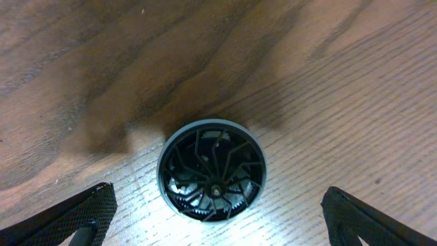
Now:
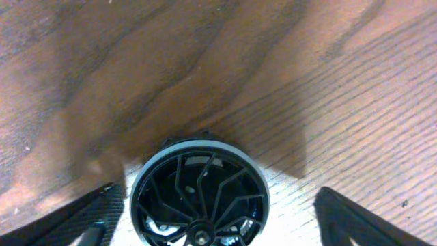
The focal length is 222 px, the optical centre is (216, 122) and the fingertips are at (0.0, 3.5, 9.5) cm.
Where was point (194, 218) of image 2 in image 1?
[210, 176]
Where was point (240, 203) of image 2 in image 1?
[244, 167]
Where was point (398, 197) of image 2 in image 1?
[373, 175]
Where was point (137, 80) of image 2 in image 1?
[161, 74]
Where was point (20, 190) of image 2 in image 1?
[61, 163]
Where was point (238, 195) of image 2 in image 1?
[243, 161]
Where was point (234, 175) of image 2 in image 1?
[240, 145]
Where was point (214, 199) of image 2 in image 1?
[224, 163]
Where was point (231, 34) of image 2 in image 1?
[237, 38]
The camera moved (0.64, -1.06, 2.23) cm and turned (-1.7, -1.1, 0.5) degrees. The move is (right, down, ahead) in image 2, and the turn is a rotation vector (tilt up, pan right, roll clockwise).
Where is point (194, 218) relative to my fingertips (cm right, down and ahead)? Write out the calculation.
Match in image 1: (210, 176)
Lens distortion: small
Corrected for the turn = (210, 176) rotated by (1.7, 1.1, -0.5) degrees = (215, 169)
Disparity in y = 169 - 218 = -49 px
Pixels from centre = 169 - 122 = 47 px
Depth = (focal length * move down - pixels from centre * move ahead) / disparity = (222 * (-1.06) - 47 * 2.23) / (-49) = (-235.32 - 104.81) / (-49) = -340.13 / (-49) = 6.9 cm
Right of the camera = (x - centre x) * depth / focal length = (194 - 216) * 6.9 / 222 = -0.7 cm
Down from the camera = (y - centre y) * depth / focal length = (218 - 122) * 6.9 / 222 = 3.0 cm
Offset = (right, down, depth) - fingertips = (-0.7, 3.0, 6.9) - (0.0, 3.5, 9.5) = (-0.7, -0.5, -2.6) cm
Between the fingers? maybe
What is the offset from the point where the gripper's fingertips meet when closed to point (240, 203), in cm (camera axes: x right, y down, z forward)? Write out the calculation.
Match in image 1: (244, 167)
Lens distortion: small
Corrected for the turn = (244, 167) rotated by (1.7, 1.1, -0.5) degrees = (249, 160)
Disparity in y = 160 - 203 = -43 px
Pixels from centre = 160 - 122 = 38 px
Depth = (focal length * move down - pixels from centre * move ahead) / disparity = (222 * (-1.06) - 38 * 2.23) / (-43) = (-235.32 - 84.74) / (-43) = -320.06 / (-43) = 7.4 cm
Right of the camera = (x - centre x) * depth / focal length = (240 - 216) * 7.4 / 222 = 0.8 cm
Down from the camera = (y - centre y) * depth / focal length = (203 - 122) * 7.4 / 222 = 2.7 cm
Offset = (right, down, depth) - fingertips = (0.8, 2.7, 7.4) - (0.0, 3.5, 9.5) = (0.8, -0.8, -2.1) cm
Between the fingers? maybe
